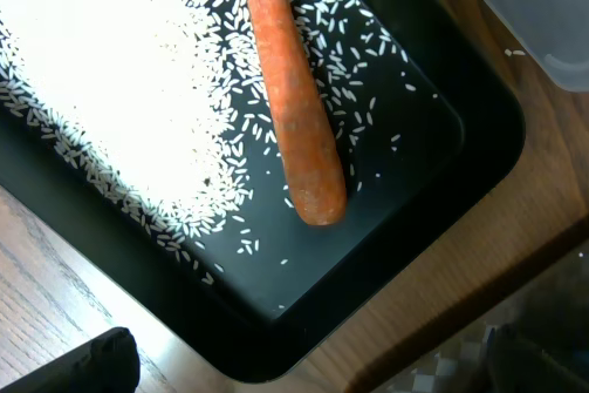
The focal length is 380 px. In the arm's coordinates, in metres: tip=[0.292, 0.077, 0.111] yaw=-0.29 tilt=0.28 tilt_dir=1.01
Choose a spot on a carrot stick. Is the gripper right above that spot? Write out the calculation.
Carrot stick: pixel (314, 175)
Going straight down, the gripper lands at: (293, 232)
Gap right in the image: about 0.010 m
Gap up in the image: about 0.034 m
Image right, in the arm's axes = (cos(yaw), sin(yaw)) = (cos(-0.29), sin(-0.29)) = (0.958, -0.286)
Image up, in the arm's axes = (-sin(yaw), cos(yaw)) = (0.286, 0.958)
Move = gap right * image right + gap up * image up = 0.010 * (0.958, -0.286) + 0.034 * (0.286, 0.958) = (0.019, 0.030) m
Target = tip + move = (0.292, 0.077) + (0.019, 0.030) = (0.311, 0.107) m
Length of the move = sqrt(0.019^2 + 0.030^2) = 0.036 m
Lined up (within 0.02 m)? 0.036 >= 0.02, so no
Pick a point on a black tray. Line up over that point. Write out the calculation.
Black tray: pixel (254, 341)
Going straight down, the gripper lands at: (293, 232)
Gap right in the image: about -0.022 m
Gap up in the image: about -0.063 m
Image right, in the arm's axes = (cos(yaw), sin(yaw)) = (cos(-0.29), sin(-0.29)) = (0.958, -0.286)
Image up, in the arm's axes = (-sin(yaw), cos(yaw)) = (0.286, 0.958)
Move = gap right * image right + gap up * image up = -0.022 * (0.958, -0.286) + (-0.063) * (0.286, 0.958) = (-0.039, -0.054) m
Target = tip + move = (0.292, 0.077) + (-0.039, -0.054) = (0.253, 0.023) m
Length of the move = sqrt((-0.039)^2 + (-0.054)^2) = 0.067 m
Lined up before the move (within 0.02 m)? 0.067 >= 0.02, so no
